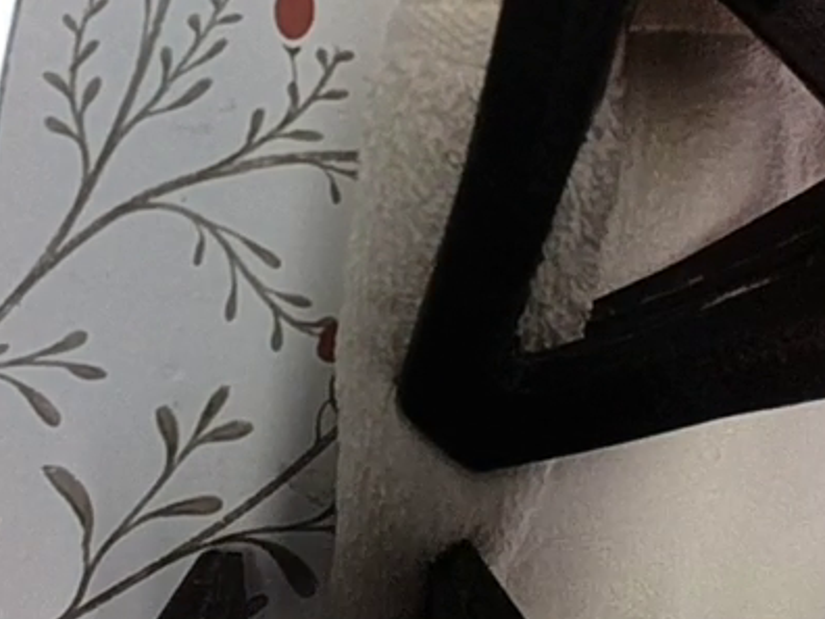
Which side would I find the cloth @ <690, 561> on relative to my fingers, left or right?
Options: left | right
right
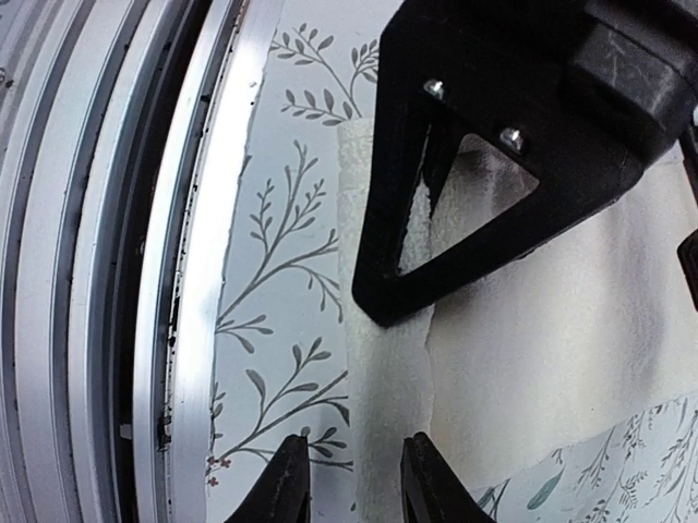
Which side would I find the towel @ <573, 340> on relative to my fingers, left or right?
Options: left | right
right
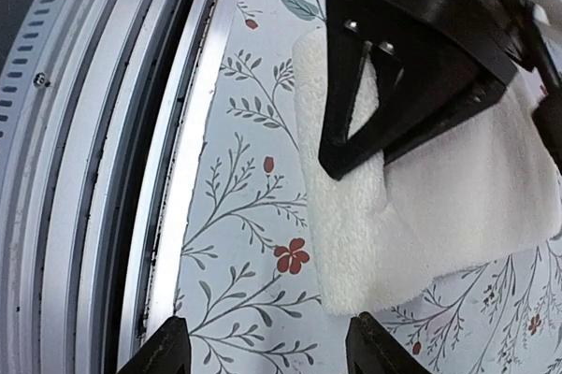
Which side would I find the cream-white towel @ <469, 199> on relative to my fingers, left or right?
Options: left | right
right
